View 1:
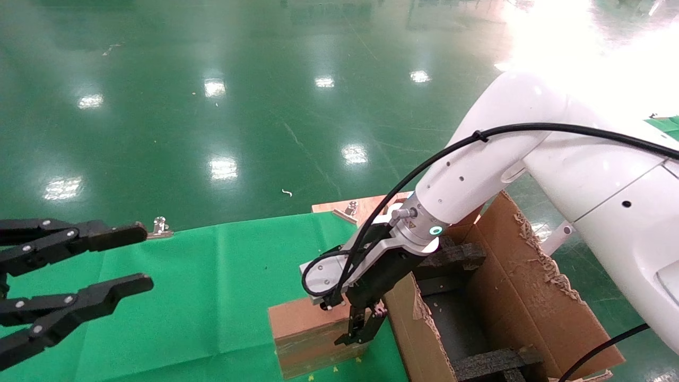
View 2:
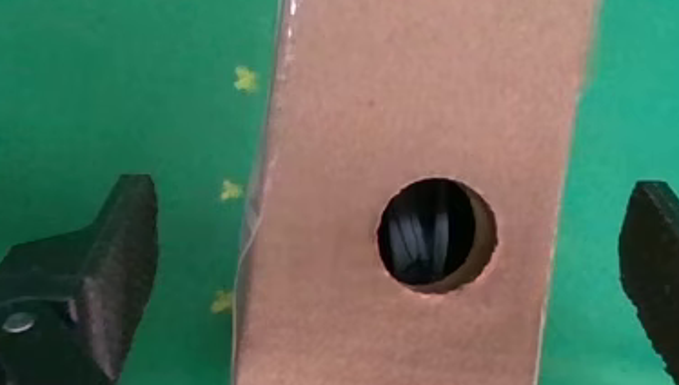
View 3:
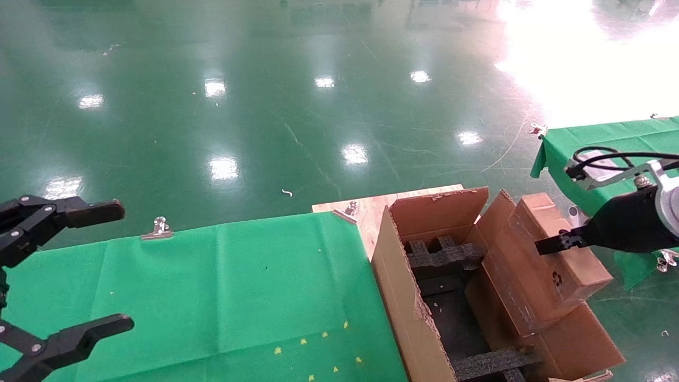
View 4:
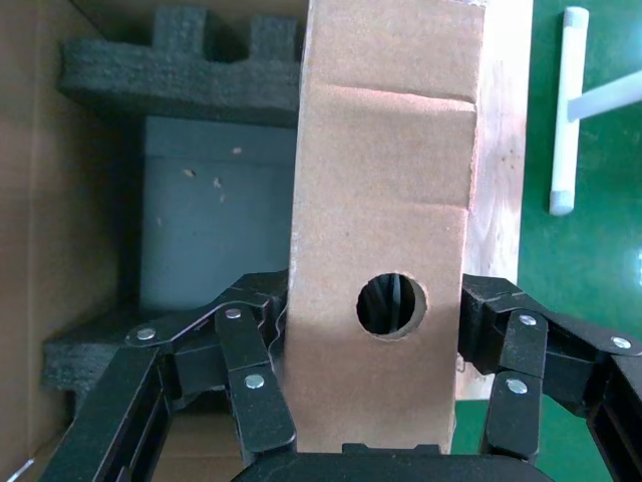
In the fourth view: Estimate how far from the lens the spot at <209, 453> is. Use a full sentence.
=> In camera coordinates, the spot at <209, 453> has a depth of 38.9 centimeters.
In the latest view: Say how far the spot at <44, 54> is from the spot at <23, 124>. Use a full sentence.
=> The spot at <44, 54> and the spot at <23, 124> are 5.9 centimeters apart.
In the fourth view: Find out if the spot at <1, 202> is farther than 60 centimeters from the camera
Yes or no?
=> No
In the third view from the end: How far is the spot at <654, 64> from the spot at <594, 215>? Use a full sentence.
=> In the real scene, the spot at <654, 64> and the spot at <594, 215> are separated by 7.5 centimeters, point to point.
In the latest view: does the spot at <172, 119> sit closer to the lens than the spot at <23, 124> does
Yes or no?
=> No
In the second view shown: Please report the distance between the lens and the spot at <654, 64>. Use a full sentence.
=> The distance between the lens and the spot at <654, 64> is 36.5 centimeters.
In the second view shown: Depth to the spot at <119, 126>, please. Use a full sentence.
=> The distance between the lens and the spot at <119, 126> is 36.1 centimeters.
